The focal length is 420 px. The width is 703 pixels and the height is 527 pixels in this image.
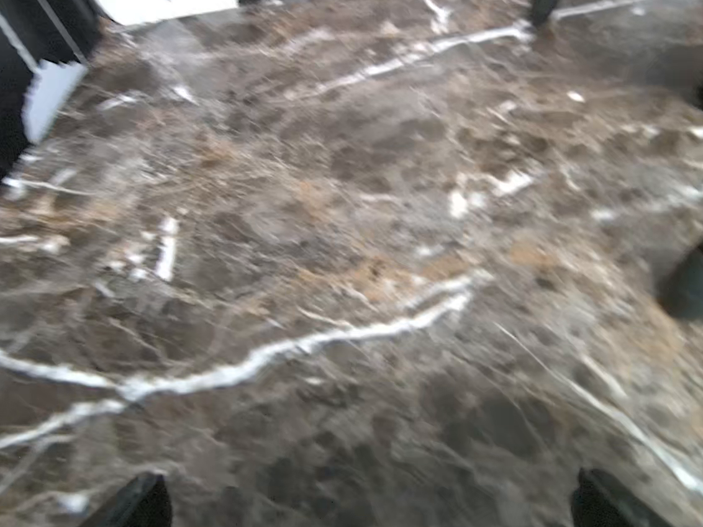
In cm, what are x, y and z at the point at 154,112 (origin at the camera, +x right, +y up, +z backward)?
(-13.6, 9.9, -29.2)

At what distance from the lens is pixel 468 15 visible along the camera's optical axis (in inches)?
11.58

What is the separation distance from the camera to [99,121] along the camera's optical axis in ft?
0.97

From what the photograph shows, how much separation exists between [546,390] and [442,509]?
0.05m

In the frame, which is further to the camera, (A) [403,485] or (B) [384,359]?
(B) [384,359]

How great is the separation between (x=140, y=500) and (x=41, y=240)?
0.677ft

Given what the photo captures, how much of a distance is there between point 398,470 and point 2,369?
182 millimetres

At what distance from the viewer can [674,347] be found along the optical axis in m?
0.15

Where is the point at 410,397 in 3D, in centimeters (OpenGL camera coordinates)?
(2.2, -4.6, -15.6)

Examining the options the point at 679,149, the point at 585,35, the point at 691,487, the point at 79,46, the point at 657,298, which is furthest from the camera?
the point at 79,46

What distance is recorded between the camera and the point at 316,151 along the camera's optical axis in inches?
9.45

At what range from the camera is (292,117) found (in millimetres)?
262

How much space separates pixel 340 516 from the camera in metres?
0.14

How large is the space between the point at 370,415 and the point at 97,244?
0.17 meters

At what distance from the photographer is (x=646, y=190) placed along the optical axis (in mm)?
186

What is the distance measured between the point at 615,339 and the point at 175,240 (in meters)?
0.20

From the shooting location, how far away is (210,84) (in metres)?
0.30

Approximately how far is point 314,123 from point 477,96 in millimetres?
99

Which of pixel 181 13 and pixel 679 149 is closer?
pixel 679 149

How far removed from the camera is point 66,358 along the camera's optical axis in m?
0.19

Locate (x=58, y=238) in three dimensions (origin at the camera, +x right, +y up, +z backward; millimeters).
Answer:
(-162, 13, -236)

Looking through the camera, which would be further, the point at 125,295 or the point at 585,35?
the point at 585,35

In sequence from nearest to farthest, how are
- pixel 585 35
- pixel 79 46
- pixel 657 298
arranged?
pixel 657 298
pixel 585 35
pixel 79 46
